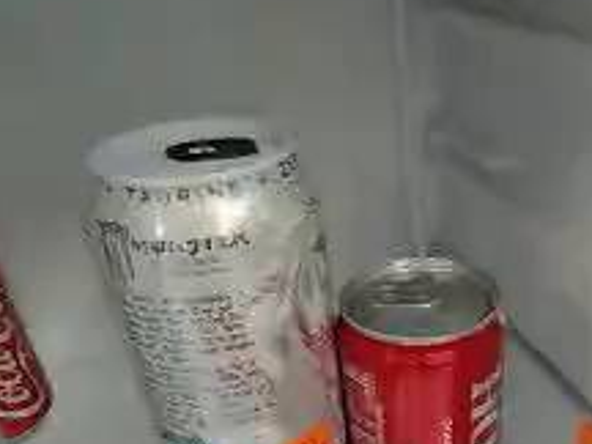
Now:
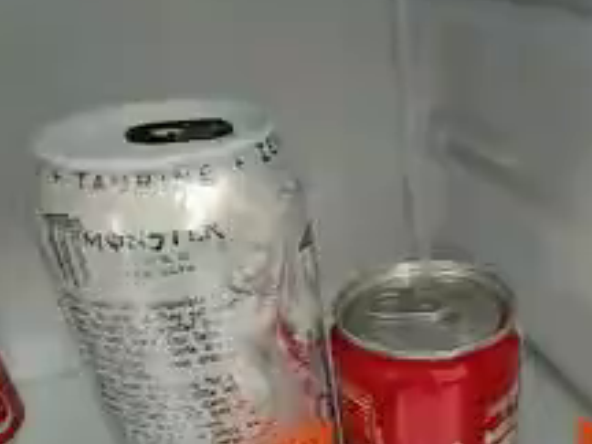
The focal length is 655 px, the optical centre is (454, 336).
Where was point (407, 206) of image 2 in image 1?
[403, 194]
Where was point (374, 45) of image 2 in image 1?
[374, 55]
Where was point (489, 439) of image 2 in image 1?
[475, 415]
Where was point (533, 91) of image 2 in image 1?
[520, 102]
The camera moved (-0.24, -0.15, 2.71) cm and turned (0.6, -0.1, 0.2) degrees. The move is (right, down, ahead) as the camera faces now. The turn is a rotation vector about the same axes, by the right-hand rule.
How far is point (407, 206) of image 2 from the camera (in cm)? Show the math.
Match in image 1: (403, 194)
Lens distortion: small
With the camera's turn undone = (403, 194) rotated by (-0.6, 0.1, -0.2) degrees = (404, 201)
Shift in y = 201 - 206 = -5 px, too small to triangulate
Estimated depth ≈ 39.5 cm
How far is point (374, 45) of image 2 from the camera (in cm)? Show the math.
Match in image 1: (374, 55)
Lens distortion: small
With the camera's turn undone = (374, 55) rotated by (-0.6, 0.1, -0.2) degrees = (375, 63)
Shift in y = 63 - 45 = 18 px
Pixels from centre = 63 - 336 = -273 px
Depth = (focal length * move down - pixels from centre * move ahead) / shift = (655 * (-0.15) - (-273) * 2.71) / 18 = (-98.25 - (-739.83)) / 18 = 641.58 / 18 = 35.6 cm
